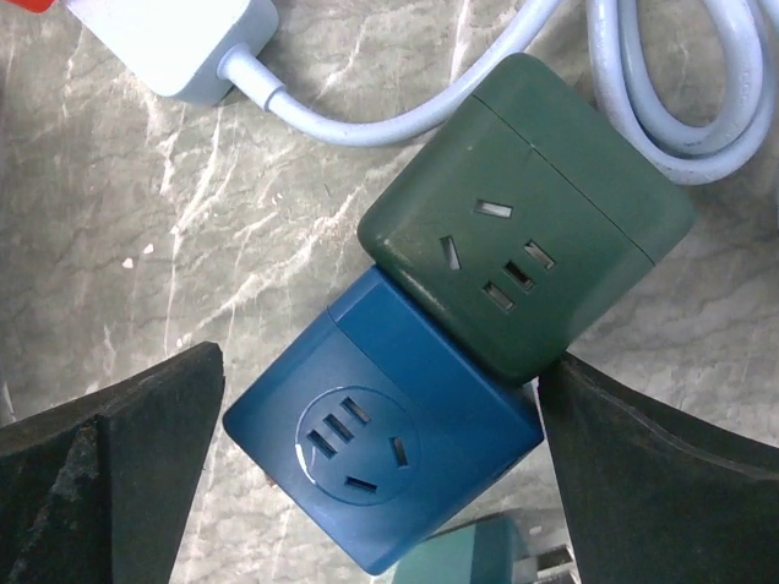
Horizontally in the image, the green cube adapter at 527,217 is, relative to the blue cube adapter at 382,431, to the right.
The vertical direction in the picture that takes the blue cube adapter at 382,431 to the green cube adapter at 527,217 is up.
